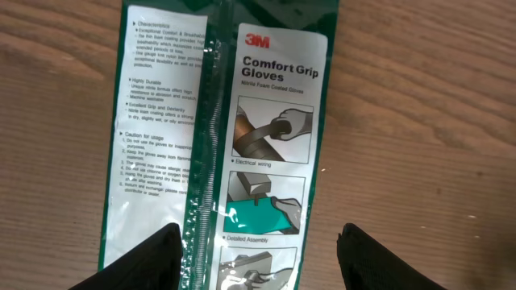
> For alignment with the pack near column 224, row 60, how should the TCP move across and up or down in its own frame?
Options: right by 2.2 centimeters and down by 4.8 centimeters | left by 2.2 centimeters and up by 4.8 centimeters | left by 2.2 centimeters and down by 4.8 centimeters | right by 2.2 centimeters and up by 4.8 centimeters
left by 2.2 centimeters and up by 4.8 centimeters
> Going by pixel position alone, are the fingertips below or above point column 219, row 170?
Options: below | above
below
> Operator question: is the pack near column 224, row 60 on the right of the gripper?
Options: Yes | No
No
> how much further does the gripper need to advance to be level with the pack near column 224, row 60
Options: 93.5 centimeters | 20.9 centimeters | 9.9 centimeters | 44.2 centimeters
9.9 centimeters
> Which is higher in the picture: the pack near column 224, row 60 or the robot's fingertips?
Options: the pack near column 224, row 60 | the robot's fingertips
the pack near column 224, row 60
